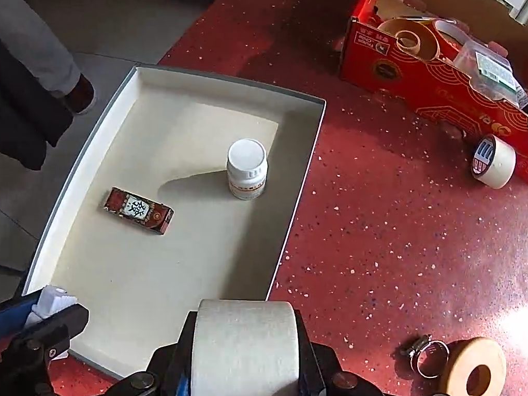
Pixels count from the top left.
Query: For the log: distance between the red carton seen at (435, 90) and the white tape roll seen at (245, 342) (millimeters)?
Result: Measured in 3D, the distance from the red carton seen at (435, 90) to the white tape roll seen at (245, 342) is 310 mm.
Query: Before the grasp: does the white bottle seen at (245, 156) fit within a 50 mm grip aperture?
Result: yes
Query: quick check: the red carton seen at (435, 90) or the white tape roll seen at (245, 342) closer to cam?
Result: Out of the red carton seen at (435, 90) and the white tape roll seen at (245, 342), closest to the camera is the white tape roll.
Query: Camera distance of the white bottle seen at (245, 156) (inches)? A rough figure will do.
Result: The camera sees the white bottle seen at (245, 156) at a depth of 9 in.
